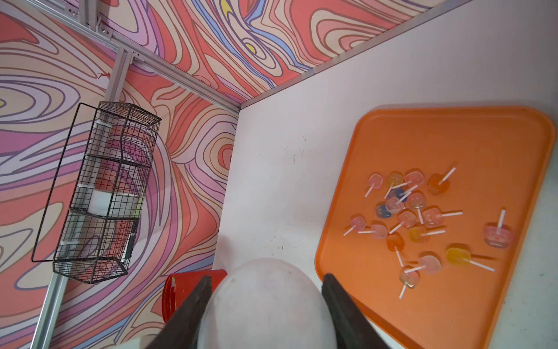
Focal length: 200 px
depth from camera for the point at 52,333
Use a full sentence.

From the lens, the point at 52,333 is about 46.5 centimetres away.

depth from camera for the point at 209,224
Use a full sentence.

From the lens, the point at 209,224 is about 74.7 centimetres away.

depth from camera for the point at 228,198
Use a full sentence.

From the lens, the point at 228,198 is about 69.7 centimetres away.

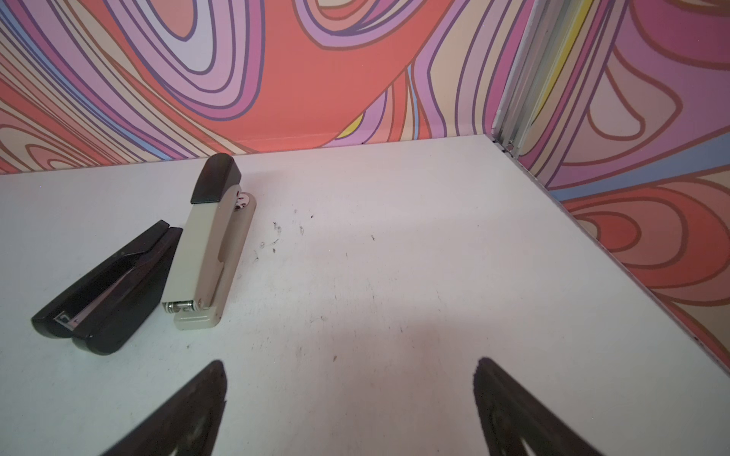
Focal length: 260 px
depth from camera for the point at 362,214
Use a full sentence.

From the lens, the point at 362,214 is about 28.9 centimetres away.

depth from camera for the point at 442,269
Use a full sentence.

From the lens, the point at 442,269 is about 23.3 centimetres away.

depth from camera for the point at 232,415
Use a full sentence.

From the lens, the point at 232,415 is about 16.0 centimetres away.

